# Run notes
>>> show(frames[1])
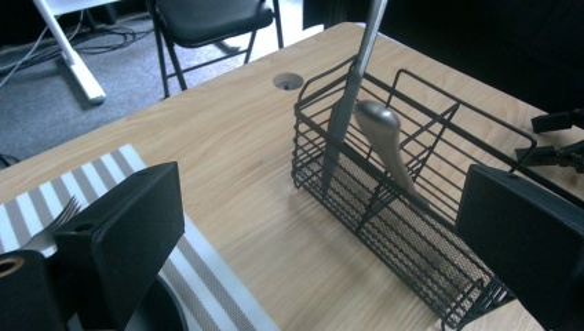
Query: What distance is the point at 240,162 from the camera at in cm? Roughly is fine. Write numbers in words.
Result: thirty-seven centimetres
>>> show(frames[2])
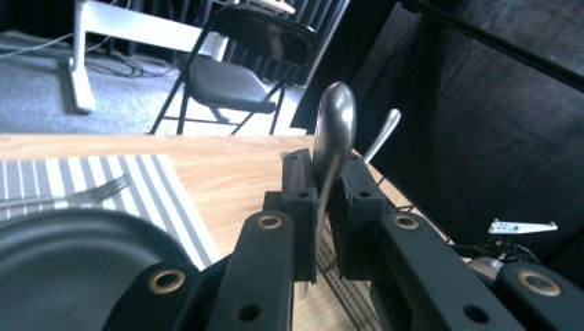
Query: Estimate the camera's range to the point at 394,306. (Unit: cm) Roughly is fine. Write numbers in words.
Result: seven centimetres
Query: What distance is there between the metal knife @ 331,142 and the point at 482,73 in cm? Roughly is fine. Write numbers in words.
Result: one hundred fifty-three centimetres
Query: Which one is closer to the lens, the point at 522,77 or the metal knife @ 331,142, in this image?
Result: the metal knife @ 331,142
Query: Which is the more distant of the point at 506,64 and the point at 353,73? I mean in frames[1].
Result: the point at 506,64
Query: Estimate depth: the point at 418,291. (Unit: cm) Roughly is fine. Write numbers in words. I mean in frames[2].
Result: six centimetres
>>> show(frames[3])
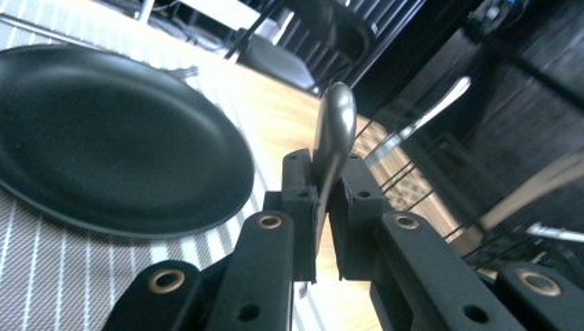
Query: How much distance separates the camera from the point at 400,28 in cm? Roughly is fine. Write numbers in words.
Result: one hundred fifty-eight centimetres
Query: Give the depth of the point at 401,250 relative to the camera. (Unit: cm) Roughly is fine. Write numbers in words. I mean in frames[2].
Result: six centimetres
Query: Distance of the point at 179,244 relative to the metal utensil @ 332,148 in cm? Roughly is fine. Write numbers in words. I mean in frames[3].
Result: nineteen centimetres
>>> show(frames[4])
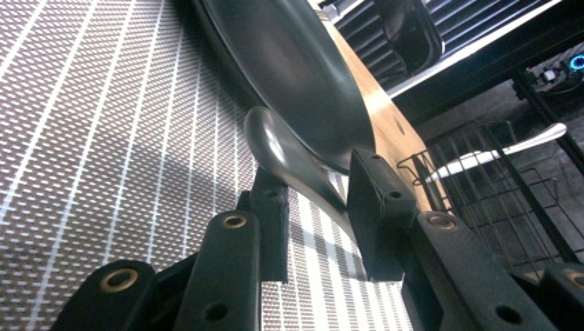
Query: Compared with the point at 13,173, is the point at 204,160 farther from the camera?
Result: yes
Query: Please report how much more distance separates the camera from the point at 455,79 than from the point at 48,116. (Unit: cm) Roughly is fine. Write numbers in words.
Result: one hundred forty-eight centimetres
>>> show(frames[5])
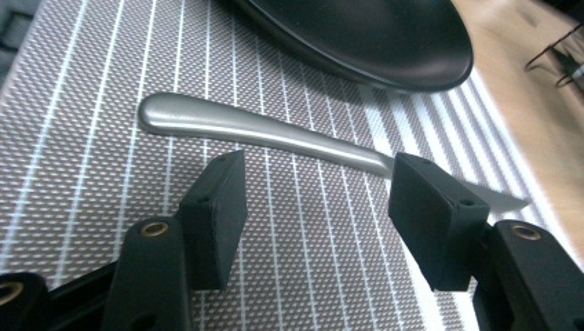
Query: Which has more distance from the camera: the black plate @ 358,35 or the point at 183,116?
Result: the black plate @ 358,35
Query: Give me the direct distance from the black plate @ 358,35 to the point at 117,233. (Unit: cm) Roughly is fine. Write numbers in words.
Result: eighteen centimetres
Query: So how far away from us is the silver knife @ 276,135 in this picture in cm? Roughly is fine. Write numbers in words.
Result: thirteen centimetres
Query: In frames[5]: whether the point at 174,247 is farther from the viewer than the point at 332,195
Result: no
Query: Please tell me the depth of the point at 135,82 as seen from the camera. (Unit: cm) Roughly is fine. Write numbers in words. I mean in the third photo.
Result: thirty centimetres
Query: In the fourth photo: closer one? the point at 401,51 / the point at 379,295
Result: the point at 379,295
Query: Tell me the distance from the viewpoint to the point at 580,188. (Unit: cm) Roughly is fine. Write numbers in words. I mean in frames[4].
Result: one hundred twenty-four centimetres
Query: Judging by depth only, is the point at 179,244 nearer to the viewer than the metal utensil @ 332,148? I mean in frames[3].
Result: no
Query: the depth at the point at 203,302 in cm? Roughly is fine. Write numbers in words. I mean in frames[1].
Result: twenty-seven centimetres
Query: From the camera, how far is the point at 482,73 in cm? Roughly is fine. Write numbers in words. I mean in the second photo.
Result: one hundred thirty centimetres
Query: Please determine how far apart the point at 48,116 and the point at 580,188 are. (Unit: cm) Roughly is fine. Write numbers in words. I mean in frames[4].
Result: one hundred seventy-two centimetres
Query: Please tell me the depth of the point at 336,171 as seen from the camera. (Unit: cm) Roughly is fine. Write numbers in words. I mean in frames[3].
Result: eight centimetres
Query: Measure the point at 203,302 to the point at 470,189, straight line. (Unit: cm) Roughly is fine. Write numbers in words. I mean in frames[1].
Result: twenty-five centimetres
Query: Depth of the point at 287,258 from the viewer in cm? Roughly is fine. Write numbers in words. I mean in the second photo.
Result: six centimetres
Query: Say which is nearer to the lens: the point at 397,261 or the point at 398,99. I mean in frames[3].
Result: the point at 397,261
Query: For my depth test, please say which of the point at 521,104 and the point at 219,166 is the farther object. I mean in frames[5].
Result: the point at 521,104
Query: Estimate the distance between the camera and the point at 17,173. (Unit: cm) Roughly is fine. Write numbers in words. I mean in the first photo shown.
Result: thirty-five centimetres
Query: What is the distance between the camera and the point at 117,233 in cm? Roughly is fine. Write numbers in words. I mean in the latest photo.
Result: nine centimetres
